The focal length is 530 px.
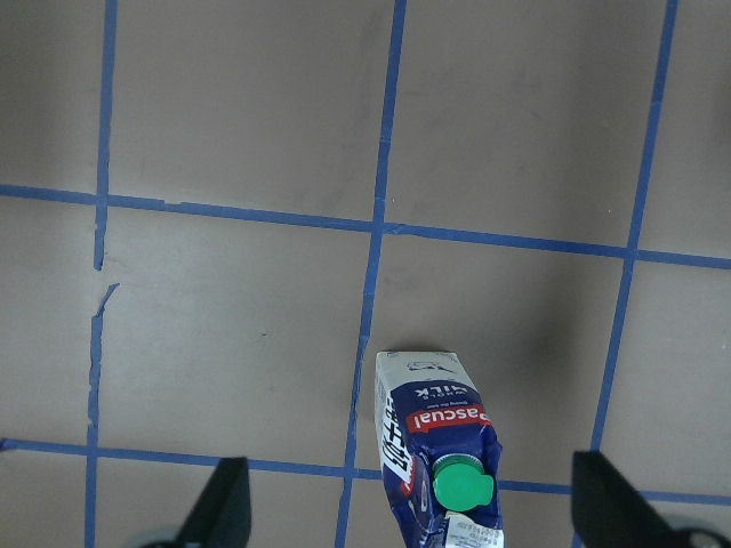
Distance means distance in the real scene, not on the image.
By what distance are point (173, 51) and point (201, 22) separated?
0.035m

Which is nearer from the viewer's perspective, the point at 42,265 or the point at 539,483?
the point at 42,265

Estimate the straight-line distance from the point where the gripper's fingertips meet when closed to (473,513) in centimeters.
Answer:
18.7

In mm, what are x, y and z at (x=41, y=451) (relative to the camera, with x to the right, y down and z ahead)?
(-310, 169, 502)

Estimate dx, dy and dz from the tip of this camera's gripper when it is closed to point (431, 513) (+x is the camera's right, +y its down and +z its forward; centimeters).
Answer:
(2.6, 8.5, 15.6)

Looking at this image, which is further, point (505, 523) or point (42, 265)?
point (505, 523)

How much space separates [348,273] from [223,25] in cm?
23.7

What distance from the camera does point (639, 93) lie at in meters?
0.468

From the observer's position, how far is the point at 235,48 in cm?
45.1

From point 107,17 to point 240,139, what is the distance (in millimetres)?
147

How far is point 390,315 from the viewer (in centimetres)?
49.2

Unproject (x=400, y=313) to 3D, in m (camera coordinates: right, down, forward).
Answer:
(0.030, 0.036, 0.492)

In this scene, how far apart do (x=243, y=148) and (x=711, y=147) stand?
0.418 meters

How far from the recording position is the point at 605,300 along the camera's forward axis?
0.497 metres

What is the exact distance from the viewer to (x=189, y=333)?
19.23 inches

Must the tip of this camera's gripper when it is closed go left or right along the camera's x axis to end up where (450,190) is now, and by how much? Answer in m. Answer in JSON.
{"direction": "right", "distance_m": 0.062}

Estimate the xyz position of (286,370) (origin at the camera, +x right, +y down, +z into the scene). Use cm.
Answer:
(-7.6, 9.0, 49.7)

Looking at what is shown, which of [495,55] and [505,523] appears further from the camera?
[505,523]

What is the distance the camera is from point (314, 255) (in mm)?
481

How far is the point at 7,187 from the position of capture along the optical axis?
46.3 cm

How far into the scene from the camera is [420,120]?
465 millimetres

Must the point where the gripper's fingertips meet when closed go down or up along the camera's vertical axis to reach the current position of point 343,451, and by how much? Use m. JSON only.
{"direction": "down", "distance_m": 0.113}

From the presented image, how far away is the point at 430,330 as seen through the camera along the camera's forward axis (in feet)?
1.625

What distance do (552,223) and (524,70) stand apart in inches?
5.37

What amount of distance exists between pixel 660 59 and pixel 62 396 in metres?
0.621
